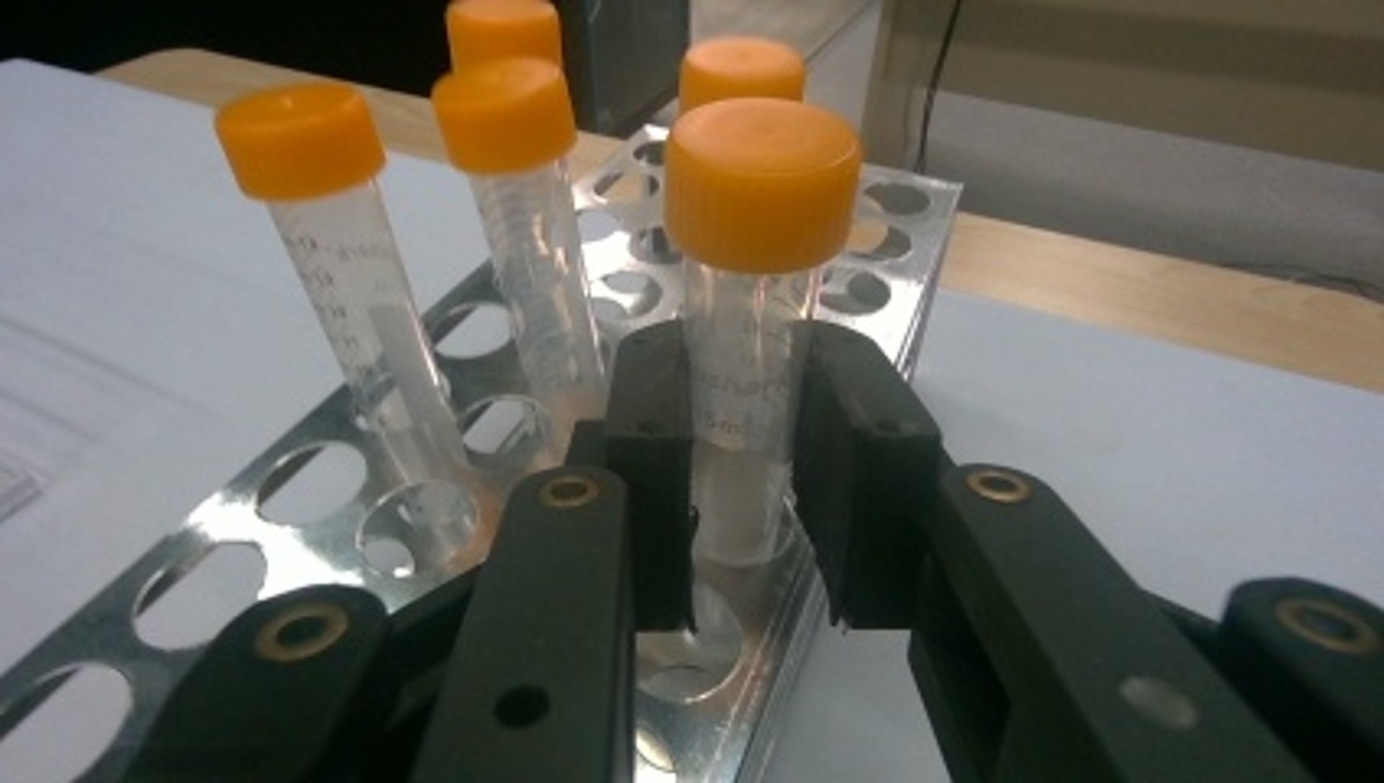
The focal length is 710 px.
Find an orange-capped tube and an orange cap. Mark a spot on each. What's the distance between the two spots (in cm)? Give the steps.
Orange-capped tube: at (736, 66), depth ≈ 11.5 cm
Orange cap: at (762, 154), depth ≈ 6.8 cm
Difference in the image plane ≈ 3.0 cm
Depth difference = 11.5 − 6.8 = 4.7 cm
Total distance = √(difference in the image plane² + depth difference²) = √(3.0² + 4.7²) = 5.6 cm
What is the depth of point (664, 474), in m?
0.08
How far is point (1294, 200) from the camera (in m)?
1.72
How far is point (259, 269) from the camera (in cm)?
30.0
